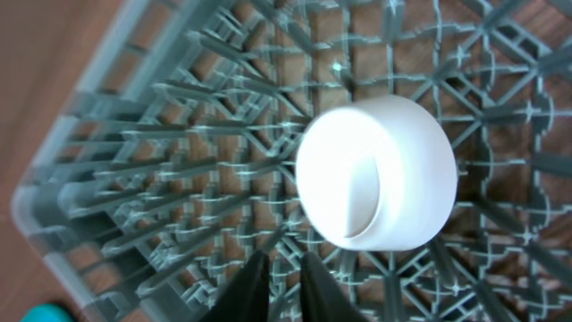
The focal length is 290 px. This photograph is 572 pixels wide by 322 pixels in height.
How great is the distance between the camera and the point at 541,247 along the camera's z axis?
0.775 feet

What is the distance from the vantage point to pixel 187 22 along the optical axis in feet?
0.869

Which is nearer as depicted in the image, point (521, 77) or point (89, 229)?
point (521, 77)

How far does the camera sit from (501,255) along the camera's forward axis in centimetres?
24.6

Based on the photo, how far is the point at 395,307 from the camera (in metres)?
0.271

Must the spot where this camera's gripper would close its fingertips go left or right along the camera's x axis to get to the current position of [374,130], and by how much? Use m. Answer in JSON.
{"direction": "right", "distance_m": 0.052}

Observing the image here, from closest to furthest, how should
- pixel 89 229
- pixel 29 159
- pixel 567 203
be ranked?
pixel 567 203, pixel 89 229, pixel 29 159

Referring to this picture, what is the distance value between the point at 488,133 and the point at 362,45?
0.436 feet

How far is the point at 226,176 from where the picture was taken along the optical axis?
1.061ft

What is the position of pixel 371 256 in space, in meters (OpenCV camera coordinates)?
(0.085, 0.094, 0.281)

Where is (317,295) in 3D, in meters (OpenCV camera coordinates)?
(0.008, 0.030, 0.063)

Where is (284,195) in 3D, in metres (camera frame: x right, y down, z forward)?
(0.001, 0.037, 0.301)

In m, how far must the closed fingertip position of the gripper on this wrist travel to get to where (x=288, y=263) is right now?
0.222

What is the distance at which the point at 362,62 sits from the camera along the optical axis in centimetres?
26.9

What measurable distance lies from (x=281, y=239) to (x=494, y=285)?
0.646 ft

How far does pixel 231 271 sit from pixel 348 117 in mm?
240

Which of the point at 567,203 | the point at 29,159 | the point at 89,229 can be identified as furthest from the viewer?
the point at 29,159

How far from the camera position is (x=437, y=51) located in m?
0.244

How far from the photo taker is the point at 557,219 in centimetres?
23.4

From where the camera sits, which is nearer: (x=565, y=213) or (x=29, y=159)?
(x=565, y=213)

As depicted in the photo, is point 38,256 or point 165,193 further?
point 38,256

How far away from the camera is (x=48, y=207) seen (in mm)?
322

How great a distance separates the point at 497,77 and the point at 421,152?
0.436 feet

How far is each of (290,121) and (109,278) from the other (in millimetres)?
259

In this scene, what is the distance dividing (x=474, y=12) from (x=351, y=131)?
16.8 centimetres

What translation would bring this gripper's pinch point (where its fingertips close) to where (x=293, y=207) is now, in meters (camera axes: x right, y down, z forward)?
(0.011, 0.014, 0.202)

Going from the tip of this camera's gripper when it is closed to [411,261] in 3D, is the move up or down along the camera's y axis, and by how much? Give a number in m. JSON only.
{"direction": "down", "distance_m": 0.059}
